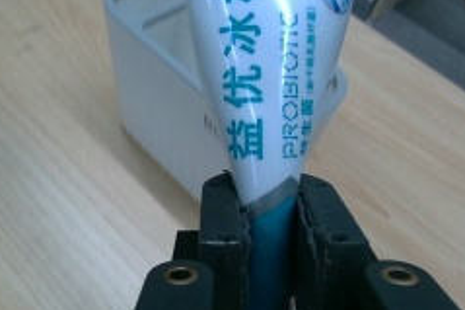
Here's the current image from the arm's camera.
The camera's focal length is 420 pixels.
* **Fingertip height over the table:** 18.2cm
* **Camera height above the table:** 28.0cm
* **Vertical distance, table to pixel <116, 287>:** 0.0cm
